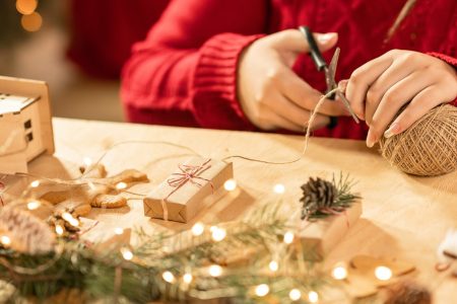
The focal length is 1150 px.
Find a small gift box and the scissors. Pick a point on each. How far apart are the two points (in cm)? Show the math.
Small gift box: pixel (188, 190), depth ≈ 132.5 cm
Scissors: pixel (327, 72), depth ≈ 144.7 cm
Difference across the image ≈ 22.3 cm
Depth difference = 144.7 - 132.5 = 12.2 cm
Distance = √(difference across the image² + depth difference²) = √(22.3² + 12.2²) = 25.4 cm
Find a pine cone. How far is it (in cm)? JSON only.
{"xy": [317, 196], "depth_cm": 125.3}
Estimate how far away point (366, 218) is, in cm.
130.5
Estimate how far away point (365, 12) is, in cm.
167.0
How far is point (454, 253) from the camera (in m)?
1.210
